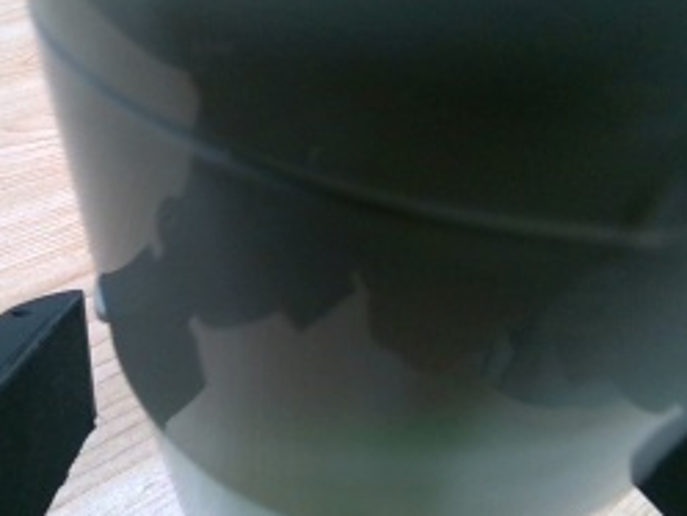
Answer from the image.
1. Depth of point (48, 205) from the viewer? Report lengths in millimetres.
The depth is 225 millimetres.
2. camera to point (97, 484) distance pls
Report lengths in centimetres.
It's about 15.6 centimetres away.
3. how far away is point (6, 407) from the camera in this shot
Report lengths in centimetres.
I'd estimate 6.6 centimetres.
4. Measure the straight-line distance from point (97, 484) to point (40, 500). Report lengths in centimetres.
About 9.0 centimetres apart.
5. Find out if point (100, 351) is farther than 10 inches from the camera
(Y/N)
N
